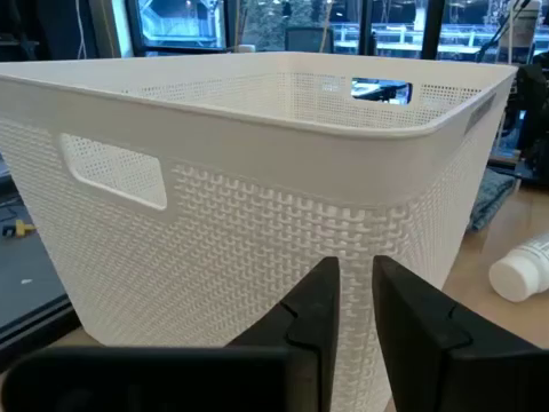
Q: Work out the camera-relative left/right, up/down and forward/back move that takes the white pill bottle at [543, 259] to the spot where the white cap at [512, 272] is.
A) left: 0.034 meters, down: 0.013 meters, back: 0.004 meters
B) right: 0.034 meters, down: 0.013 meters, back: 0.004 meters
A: A)
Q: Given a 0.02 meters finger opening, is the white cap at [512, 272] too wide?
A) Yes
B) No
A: A)
